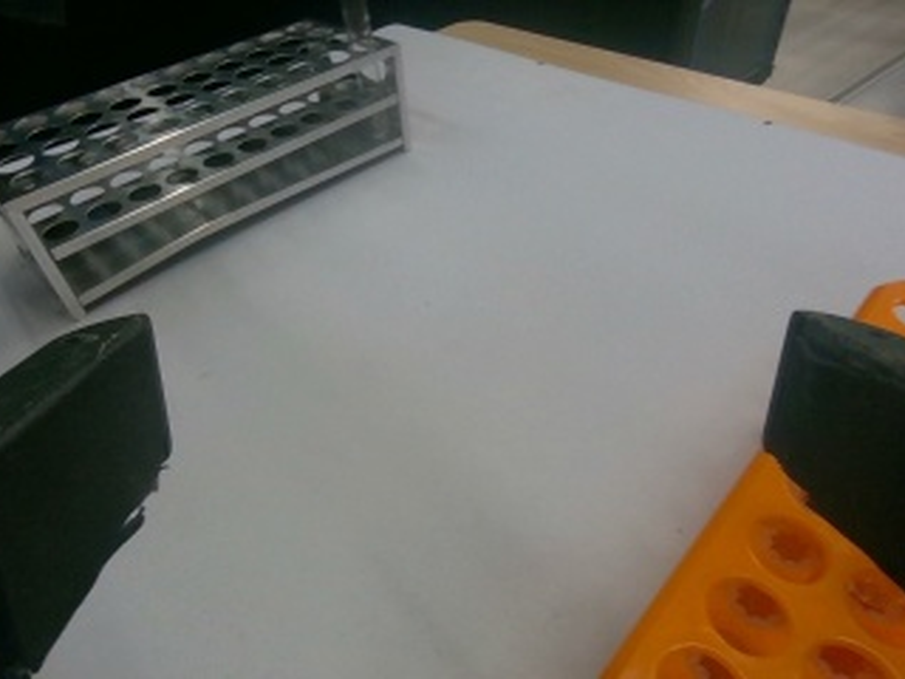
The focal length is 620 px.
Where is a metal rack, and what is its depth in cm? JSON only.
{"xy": [77, 165], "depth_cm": 30.6}
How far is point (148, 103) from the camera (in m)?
0.35
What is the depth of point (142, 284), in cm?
34.9
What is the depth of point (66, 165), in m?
0.31
